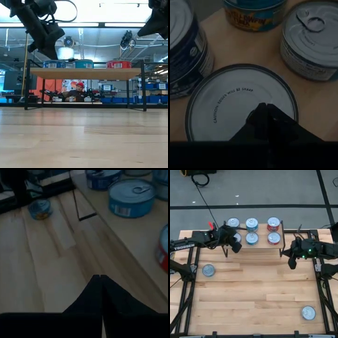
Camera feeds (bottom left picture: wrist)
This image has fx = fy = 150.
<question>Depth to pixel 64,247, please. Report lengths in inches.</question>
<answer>The photo places pixel 64,247 at a depth of 17.9in.</answer>
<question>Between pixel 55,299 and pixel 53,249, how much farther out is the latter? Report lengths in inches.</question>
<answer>From the viewpoint, pixel 53,249 is farther than pixel 55,299 by approximately 4.0in.</answer>
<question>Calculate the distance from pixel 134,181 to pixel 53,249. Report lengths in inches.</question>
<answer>In the real scene, pixel 134,181 and pixel 53,249 are separated by 11.0in, point to point.</answer>
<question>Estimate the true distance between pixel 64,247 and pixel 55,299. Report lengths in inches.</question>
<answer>The real-world distance between pixel 64,247 and pixel 55,299 is approximately 6.3in.</answer>
